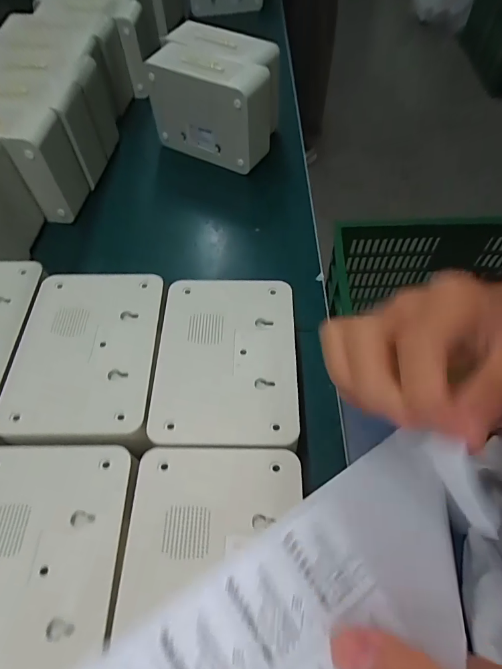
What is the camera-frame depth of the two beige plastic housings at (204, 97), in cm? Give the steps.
Edge pixels: (213, 26), (213, 164)
Physical size across the line of sight ≈ 17.3 cm
Size in the image = 164 − 26 = 138 px
Focal length ≈ 390 px
Depth = focal length × physical size / size in the image = 390 × 17.3 / 138 = 48.9 cm
